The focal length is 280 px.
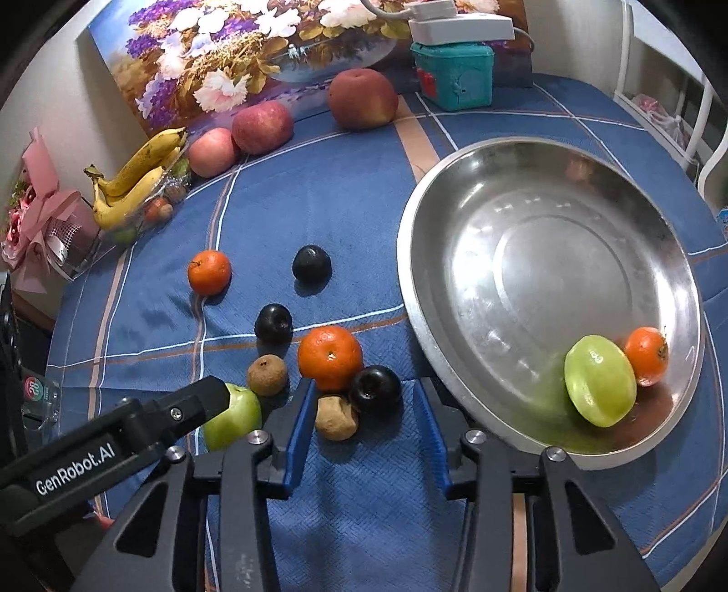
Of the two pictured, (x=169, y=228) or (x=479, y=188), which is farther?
(x=169, y=228)

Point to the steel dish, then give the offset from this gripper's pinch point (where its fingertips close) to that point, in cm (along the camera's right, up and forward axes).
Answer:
[412,254], offset (2.6, 6.9, 2.3)

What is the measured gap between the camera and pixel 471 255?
0.18 meters

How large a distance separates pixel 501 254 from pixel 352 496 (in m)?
0.18

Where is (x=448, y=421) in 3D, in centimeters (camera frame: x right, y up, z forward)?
(2.8, -3.6, 8.5)

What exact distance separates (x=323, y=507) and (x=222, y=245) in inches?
9.34

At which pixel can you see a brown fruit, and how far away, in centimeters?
(335,418), 13.8 centimeters

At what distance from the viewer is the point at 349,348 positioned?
0.15 meters

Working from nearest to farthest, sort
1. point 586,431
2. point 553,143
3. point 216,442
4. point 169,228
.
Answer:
point 586,431
point 216,442
point 553,143
point 169,228

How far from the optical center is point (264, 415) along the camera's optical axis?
166 millimetres

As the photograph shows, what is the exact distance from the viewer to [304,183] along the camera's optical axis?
9.56 inches

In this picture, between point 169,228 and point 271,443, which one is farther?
point 169,228

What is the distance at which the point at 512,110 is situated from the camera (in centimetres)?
23.5

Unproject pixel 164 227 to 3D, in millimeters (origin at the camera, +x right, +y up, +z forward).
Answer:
(-271, 117, 297)

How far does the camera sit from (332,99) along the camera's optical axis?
234 mm

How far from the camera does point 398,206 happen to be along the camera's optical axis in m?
0.20

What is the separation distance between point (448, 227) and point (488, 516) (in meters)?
0.17

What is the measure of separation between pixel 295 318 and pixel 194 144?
0.30m

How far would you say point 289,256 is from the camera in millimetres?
212
